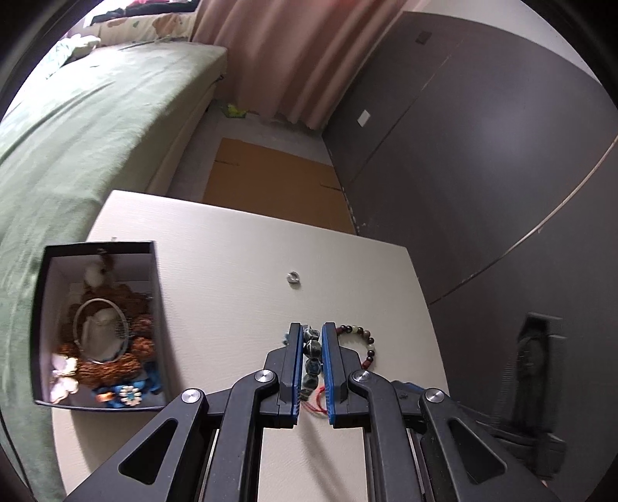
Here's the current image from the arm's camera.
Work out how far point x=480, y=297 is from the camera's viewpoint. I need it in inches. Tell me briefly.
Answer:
20.6 inches.
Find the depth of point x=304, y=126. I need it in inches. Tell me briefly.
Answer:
Around 60.0 inches.
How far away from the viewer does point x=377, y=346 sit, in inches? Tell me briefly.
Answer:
About 10.0 inches from the camera.
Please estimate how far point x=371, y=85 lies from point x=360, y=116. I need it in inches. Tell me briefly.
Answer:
I'd say 8.4 inches.
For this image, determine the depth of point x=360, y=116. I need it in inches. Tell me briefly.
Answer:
44.1 inches or so.
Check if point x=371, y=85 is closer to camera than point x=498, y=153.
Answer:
No
